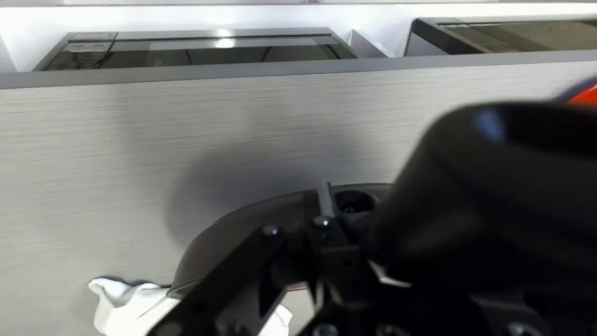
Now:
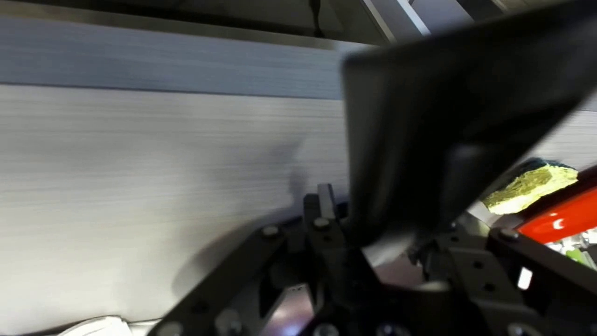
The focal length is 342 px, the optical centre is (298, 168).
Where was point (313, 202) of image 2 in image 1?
on the gripper
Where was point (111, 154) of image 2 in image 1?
[227, 116]
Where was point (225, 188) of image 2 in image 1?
[278, 138]
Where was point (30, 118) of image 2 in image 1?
[200, 99]
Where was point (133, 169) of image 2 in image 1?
[235, 126]
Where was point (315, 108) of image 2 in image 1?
[308, 81]
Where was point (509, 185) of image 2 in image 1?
hidden
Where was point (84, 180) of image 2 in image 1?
[216, 134]
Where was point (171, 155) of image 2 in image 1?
[250, 115]
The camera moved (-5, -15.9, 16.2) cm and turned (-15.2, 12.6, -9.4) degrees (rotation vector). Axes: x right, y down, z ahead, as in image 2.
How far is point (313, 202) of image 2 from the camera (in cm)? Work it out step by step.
In image 1: it moves with the camera, so can't triangulate
Estimated depth: about 15.3 cm
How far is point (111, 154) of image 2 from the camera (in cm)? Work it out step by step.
In image 1: (227, 116)
Lens distortion: small
Corrected for the turn = (227, 116) rotated by (15.2, -12.6, 9.4) degrees = (152, -11)
Shift in y = -11 - 154 = -165 px
Pixels from centre = -11 - 168 = -179 px
Depth = (focal length * move down - pixels from centre * move ahead) / shift = (342 * (-15.9) - (-179) * 16.2) / (-165) = (-5437.8 - (-2899.8)) / (-165) = -2538 / (-165) = 15.4 cm
